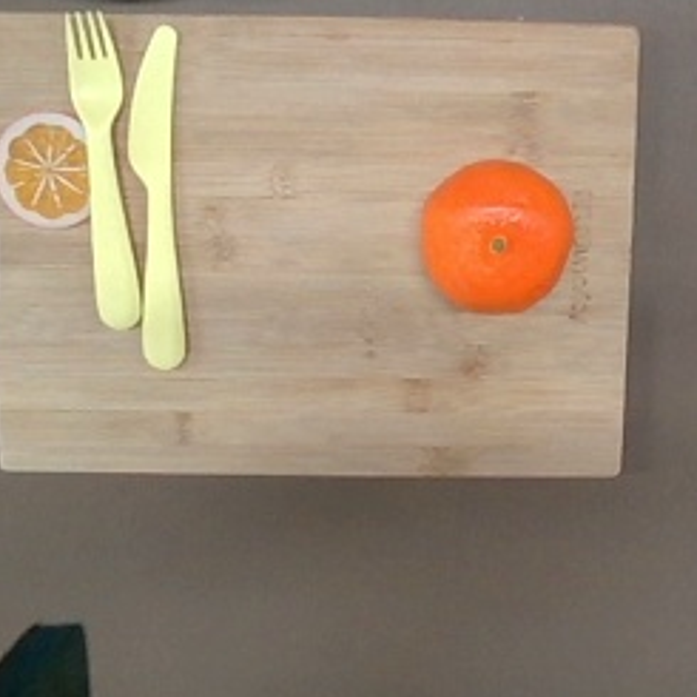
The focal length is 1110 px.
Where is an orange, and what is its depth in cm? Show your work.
Pixel: (493, 220)
Edges: (422, 236), (573, 236)
Size in pixels = 573 - 422 = 151 px
True size ≈ 7.0 cm
Depth = focal length · true size / size in pixels = 1110 · 7.0 / 151 = 51.5 cm
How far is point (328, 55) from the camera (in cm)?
54.5
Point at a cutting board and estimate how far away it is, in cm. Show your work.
Pixel: (317, 126)
Edges: (310, 472), (317, 17)
Size in pixels = √((317 - 310)² + (472 - 17)²) = 455 px
True size ≈ 23.4 cm
Depth = focal length · true size / size in pixels = 1110 · 23.4 / 455 = 57.1 cm
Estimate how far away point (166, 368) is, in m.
0.563
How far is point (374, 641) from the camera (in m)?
0.607
